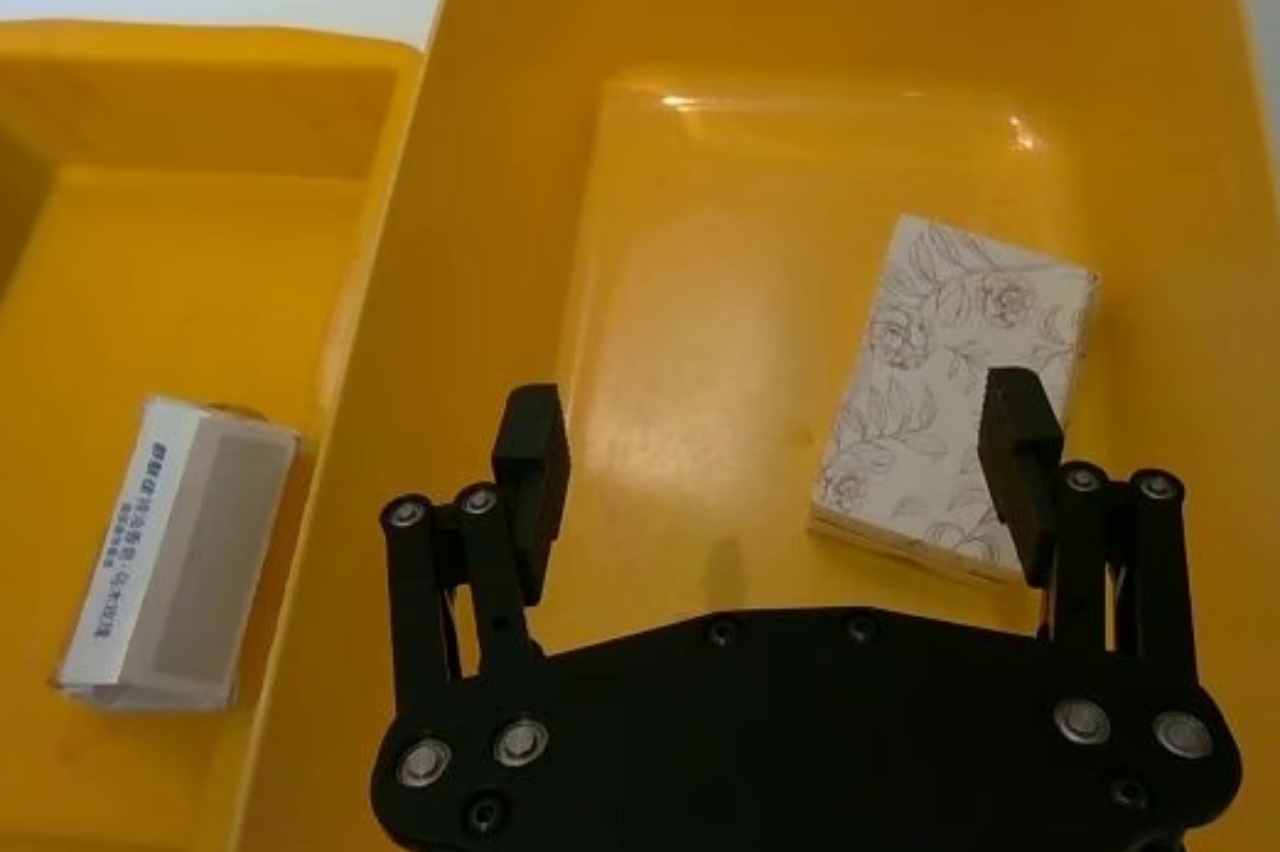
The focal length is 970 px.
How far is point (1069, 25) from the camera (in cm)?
31.1
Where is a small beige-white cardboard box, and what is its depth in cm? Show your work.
Location: (964, 305)
Opposite edges: (908, 556), (997, 245)
Size in the image = sqrt((997 - 908)**2 + (556 - 245)**2) = 323 px
Real size ~ 10.1 cm
Depth = focal length * real size / size in the image = 970 * 10.1 / 323 = 30.3 cm
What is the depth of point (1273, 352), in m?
0.206
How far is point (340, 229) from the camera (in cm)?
34.6
